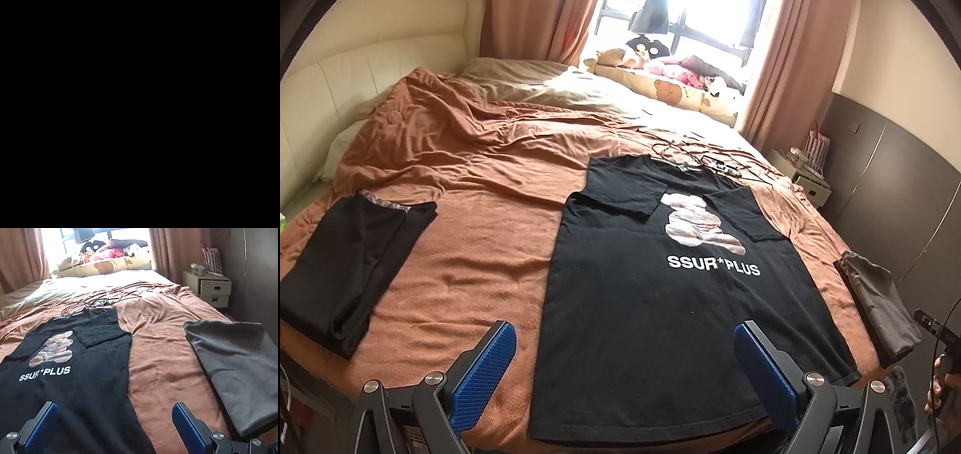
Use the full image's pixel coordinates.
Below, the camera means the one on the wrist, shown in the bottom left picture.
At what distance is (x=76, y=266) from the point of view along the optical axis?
1.582 metres

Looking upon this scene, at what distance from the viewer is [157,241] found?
1.533 meters

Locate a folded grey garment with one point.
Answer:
[248, 372]

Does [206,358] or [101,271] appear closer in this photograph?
[206,358]

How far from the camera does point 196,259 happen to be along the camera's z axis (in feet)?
5.310

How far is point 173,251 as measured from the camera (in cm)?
155.9

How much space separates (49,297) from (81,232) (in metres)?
0.971

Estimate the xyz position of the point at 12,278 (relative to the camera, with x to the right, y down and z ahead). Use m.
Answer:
(-1.483, -0.834, 1.398)

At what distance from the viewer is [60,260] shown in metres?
1.504

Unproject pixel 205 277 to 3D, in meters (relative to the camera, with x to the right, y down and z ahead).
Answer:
(0.702, -0.666, 1.475)

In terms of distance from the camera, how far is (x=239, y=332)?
1.160 ft

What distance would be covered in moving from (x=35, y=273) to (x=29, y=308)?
0.845m

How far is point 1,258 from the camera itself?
1.226 meters

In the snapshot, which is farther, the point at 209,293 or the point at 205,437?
the point at 209,293

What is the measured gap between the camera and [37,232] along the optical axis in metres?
1.229

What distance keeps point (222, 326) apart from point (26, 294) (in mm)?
1585

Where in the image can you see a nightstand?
[210, 289]

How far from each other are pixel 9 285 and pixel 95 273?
3.595 feet
